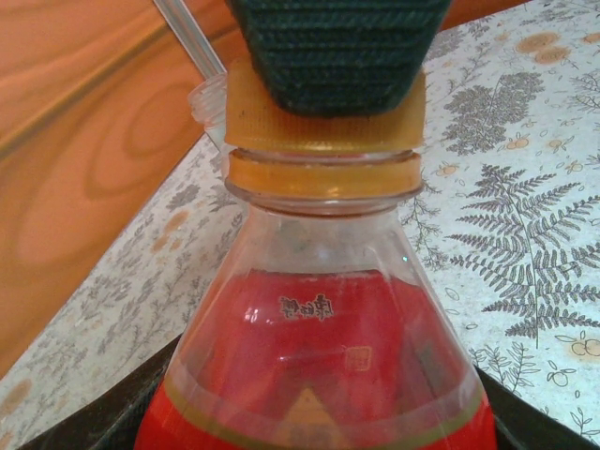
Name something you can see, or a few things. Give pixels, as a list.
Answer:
- orange collar ring (322,175)

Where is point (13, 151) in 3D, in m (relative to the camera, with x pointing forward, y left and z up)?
(0.500, 0.397, 0.101)

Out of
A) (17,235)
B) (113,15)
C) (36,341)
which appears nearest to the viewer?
(36,341)

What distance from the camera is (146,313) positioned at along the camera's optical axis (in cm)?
38.7

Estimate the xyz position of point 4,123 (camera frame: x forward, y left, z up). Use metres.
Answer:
(0.493, 0.404, 0.137)

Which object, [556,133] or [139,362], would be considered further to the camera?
[139,362]

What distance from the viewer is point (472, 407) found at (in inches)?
2.42

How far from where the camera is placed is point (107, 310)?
1.405 ft

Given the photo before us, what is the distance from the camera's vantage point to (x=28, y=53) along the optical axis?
519mm

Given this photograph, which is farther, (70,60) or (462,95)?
(70,60)

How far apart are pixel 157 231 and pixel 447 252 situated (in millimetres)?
398

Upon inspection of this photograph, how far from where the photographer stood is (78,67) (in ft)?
1.887

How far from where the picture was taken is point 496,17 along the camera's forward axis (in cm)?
48.2

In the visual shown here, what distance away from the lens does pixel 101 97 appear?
23.81 inches

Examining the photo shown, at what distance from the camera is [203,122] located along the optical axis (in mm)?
266

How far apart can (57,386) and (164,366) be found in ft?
1.297

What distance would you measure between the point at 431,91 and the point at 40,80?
54.8 cm

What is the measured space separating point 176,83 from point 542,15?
616mm
